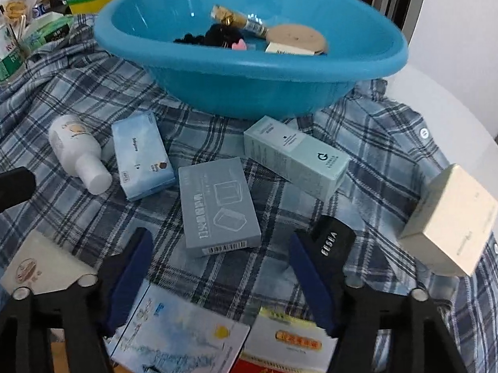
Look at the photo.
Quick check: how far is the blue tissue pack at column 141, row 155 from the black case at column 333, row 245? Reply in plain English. The distance is about 0.153 m.
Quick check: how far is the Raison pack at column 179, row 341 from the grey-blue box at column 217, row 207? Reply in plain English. The distance is about 0.087 m.
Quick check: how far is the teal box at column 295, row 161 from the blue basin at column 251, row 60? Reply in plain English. The distance is about 0.074 m.
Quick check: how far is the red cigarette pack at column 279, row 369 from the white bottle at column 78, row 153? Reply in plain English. The distance is about 0.207 m.
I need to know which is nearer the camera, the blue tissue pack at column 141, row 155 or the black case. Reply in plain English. The black case sits closer.
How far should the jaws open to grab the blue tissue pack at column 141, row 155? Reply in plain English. I'd estimate 0.041 m.
